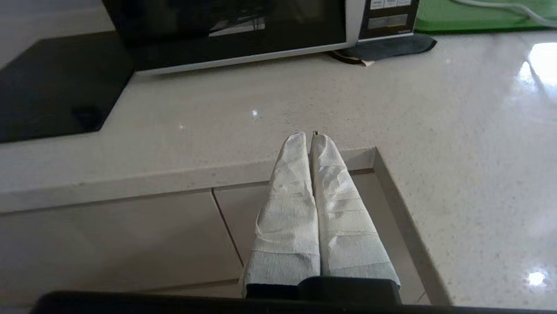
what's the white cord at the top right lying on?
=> The white cord is lying on a flat green surface.
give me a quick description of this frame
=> A gripper with two fingers wrapped in pale tape points at a light speckled kitchen counter with a microwave at the back and a flat black panel on the left.
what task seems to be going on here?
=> Unclear, gripper is empty over a kitchen counter
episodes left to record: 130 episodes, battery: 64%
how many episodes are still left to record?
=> There are 130 episodes left to record.
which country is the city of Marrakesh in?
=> Marrakesh is in Morocco.
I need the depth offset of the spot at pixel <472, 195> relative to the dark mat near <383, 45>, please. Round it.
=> -21 centimeters
